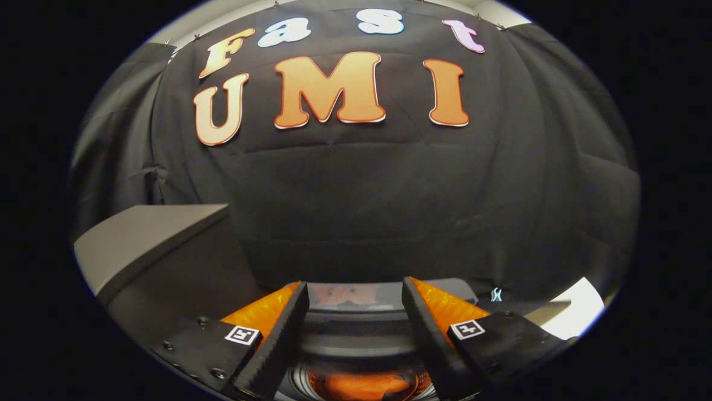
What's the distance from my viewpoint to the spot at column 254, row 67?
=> 50.6 centimetres.
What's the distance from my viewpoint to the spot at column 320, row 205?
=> 68.7 centimetres.
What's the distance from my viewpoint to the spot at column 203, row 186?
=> 67.7 centimetres.
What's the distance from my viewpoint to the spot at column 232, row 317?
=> 7.4 centimetres.
